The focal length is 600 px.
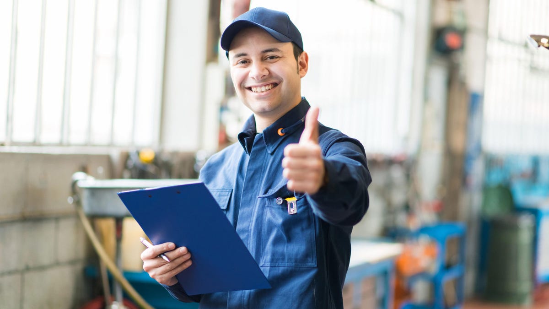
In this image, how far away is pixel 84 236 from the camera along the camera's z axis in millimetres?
2881

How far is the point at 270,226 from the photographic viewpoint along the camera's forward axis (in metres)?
1.35

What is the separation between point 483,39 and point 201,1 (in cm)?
445

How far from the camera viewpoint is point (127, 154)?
9.88ft

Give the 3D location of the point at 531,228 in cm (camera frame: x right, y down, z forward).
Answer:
(279, 80, 653)

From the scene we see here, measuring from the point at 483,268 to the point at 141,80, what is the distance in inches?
195

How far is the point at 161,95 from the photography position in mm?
3541

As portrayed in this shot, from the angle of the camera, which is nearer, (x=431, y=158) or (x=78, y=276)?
(x=78, y=276)

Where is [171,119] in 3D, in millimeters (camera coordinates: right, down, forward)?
(-612, -207, 3590)

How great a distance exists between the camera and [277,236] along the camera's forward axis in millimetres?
1333

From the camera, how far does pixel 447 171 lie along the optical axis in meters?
6.62

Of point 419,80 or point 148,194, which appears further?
point 419,80

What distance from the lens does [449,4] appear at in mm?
6242

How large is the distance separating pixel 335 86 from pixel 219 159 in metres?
3.75

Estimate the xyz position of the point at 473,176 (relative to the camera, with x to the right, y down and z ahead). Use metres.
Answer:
(2.23, 0.25, 6.76)

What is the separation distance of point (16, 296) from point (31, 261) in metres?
0.16

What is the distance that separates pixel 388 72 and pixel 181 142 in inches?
119

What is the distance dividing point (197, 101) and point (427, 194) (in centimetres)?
346

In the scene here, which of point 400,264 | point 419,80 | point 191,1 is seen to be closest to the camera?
point 191,1

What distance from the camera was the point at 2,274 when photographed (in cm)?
245

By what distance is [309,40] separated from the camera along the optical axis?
15.8ft

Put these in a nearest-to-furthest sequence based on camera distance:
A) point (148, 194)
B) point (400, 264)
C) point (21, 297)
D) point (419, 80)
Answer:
1. point (148, 194)
2. point (21, 297)
3. point (400, 264)
4. point (419, 80)
